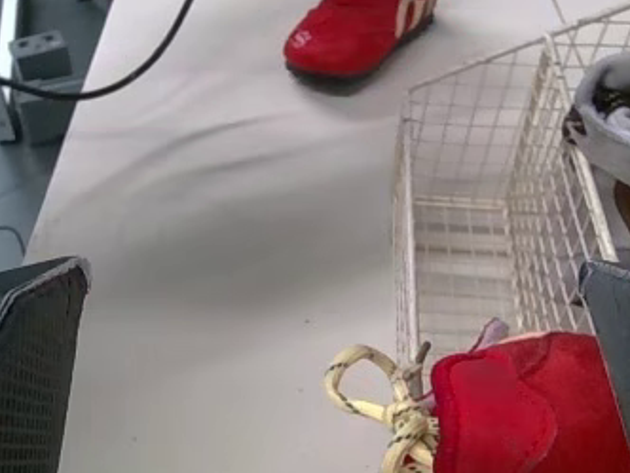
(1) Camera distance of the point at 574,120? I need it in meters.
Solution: 0.290
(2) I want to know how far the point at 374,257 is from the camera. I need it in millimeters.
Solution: 419
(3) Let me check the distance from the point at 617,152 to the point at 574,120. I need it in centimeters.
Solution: 2.5
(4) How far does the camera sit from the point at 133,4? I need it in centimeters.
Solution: 60.1
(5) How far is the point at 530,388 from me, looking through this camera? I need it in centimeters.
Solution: 17.7
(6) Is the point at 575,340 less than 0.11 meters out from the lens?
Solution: no
